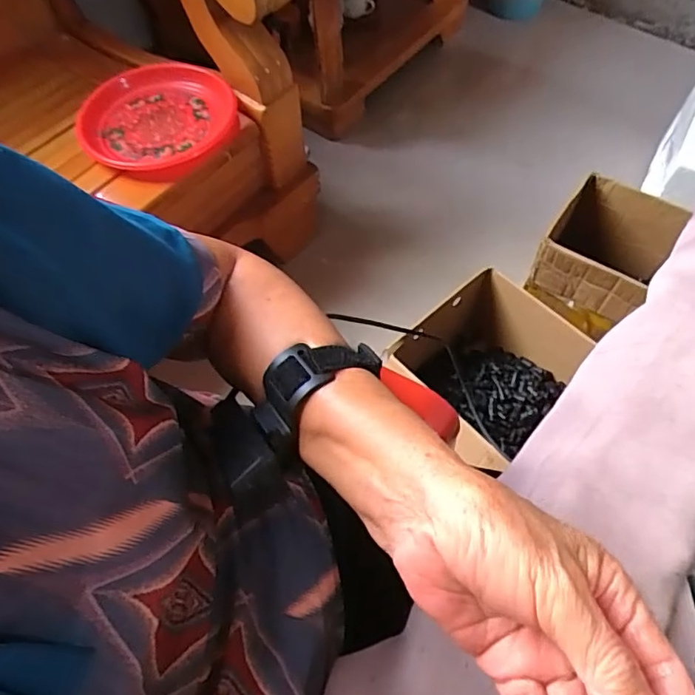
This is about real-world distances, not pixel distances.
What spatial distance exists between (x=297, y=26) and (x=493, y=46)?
1.620ft

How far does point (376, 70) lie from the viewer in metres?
1.188

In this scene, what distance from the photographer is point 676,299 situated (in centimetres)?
42.7

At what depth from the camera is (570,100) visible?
4.522ft

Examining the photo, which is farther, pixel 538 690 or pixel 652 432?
pixel 652 432

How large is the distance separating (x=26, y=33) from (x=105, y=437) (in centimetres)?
100.6

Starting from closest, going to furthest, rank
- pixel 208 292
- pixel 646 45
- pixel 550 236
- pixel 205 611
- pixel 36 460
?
pixel 36 460, pixel 205 611, pixel 208 292, pixel 550 236, pixel 646 45

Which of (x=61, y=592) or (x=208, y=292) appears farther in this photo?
(x=208, y=292)

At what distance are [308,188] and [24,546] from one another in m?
0.875

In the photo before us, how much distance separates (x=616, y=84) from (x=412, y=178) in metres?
0.596

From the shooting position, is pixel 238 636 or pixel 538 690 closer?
pixel 538 690

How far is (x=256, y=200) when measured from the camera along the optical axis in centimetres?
97.5

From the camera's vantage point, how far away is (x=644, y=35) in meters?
1.407

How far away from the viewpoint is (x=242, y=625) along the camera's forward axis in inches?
11.41

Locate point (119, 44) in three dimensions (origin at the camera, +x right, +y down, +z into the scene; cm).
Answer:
(-41.0, -54.4, 98.0)

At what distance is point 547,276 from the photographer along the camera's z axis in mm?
893

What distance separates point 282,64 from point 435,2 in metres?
0.665

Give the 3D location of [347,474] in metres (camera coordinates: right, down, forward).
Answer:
(0.000, 0.062, 0.268)

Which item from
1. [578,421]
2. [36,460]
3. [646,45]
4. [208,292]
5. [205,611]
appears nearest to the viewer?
[36,460]

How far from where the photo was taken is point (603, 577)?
22.0 cm

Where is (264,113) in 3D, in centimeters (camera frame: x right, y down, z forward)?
(-12.5, -35.2, 82.1)

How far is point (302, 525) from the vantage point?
37.3 cm

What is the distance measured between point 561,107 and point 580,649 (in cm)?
145.3
